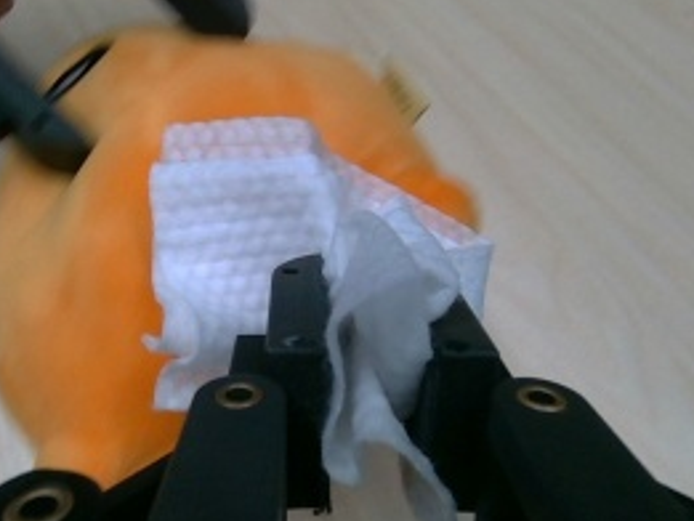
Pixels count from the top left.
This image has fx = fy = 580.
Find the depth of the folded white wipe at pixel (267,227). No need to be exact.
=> 4 in
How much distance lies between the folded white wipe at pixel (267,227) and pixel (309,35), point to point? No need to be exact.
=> 9 in
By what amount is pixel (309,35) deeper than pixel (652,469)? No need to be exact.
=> 4 in
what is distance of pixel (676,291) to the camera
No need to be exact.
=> 9 in
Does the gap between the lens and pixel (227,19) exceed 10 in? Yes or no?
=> No
